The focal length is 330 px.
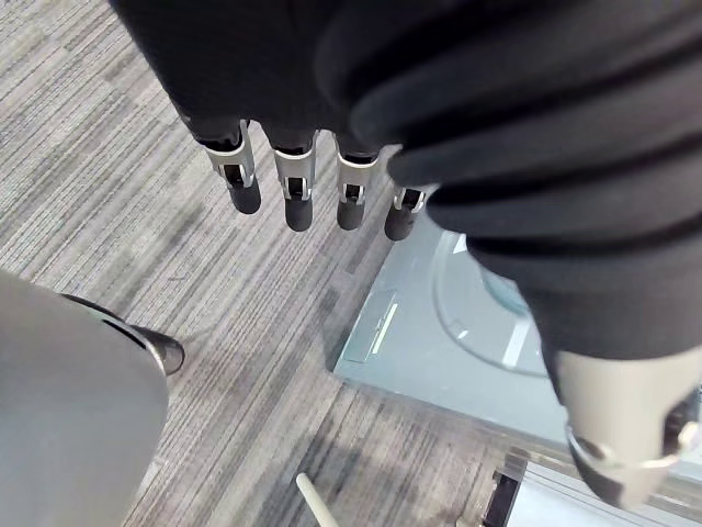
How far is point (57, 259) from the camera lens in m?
0.50

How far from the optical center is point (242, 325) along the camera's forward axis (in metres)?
0.59

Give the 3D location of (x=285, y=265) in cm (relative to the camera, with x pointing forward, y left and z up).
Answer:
(63.6, 14.1, 1.8)

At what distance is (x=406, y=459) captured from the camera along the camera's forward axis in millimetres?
692

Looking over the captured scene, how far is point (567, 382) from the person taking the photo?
0.08m

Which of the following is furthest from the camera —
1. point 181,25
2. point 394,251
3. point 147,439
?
point 394,251

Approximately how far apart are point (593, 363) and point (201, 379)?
600mm

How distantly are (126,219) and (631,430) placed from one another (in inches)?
25.65

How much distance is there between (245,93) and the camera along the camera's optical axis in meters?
0.07

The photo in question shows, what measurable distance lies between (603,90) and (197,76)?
70 mm

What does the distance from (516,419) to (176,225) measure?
0.57 metres

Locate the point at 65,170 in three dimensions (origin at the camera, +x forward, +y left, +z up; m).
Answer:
(0.514, 0.457, 0.161)

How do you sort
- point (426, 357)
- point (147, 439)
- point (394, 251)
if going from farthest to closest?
point (394, 251)
point (426, 357)
point (147, 439)

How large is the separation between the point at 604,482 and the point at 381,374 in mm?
394

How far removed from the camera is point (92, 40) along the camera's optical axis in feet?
1.80

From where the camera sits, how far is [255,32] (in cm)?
5.3

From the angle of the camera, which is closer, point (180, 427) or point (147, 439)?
point (147, 439)

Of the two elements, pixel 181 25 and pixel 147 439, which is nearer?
pixel 181 25

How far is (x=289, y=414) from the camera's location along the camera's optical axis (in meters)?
0.60

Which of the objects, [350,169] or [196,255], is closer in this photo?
[350,169]

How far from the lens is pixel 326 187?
691 mm

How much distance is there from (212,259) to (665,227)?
2.022ft

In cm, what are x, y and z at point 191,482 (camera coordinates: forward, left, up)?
(53.2, 26.9, -33.4)
